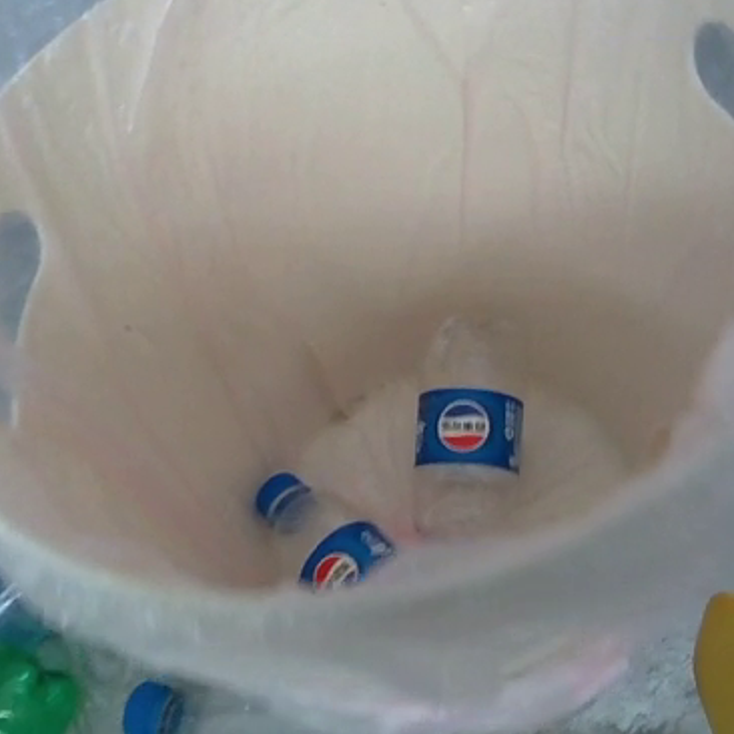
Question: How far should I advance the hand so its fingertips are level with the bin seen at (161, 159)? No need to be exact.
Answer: Close to 10in.

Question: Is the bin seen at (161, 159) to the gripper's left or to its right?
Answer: That's left.

